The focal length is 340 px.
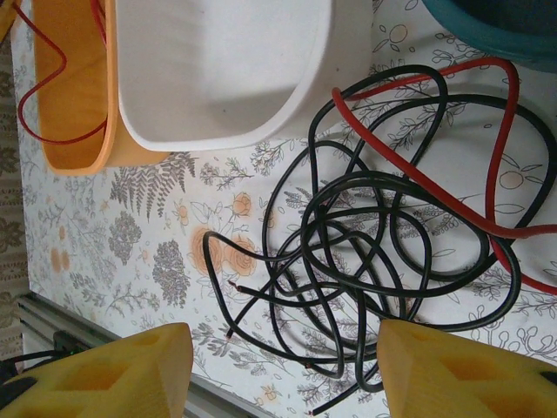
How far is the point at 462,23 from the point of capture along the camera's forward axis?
9.4cm

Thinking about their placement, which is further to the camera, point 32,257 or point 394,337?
point 32,257

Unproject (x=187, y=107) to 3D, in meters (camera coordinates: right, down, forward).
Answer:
(-0.069, -0.075, 0.252)

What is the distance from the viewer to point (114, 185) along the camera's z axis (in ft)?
1.22

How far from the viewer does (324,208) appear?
190 mm

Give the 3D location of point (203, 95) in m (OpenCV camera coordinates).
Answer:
(-0.059, -0.086, 0.259)

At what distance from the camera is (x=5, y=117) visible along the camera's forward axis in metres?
0.63

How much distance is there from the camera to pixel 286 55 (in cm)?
21.2

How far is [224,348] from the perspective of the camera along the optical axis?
27.1cm

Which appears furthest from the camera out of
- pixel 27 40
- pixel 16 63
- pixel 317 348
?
pixel 16 63

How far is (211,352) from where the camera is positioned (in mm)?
282

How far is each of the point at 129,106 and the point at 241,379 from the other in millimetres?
213

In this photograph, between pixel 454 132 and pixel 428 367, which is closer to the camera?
pixel 428 367

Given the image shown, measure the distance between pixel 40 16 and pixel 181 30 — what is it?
172 mm

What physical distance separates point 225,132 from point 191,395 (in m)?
0.23

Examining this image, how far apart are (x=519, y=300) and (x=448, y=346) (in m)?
0.10

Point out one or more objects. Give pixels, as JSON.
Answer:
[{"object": "black cables", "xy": [365, 252]}]

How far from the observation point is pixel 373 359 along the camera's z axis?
0.19 metres
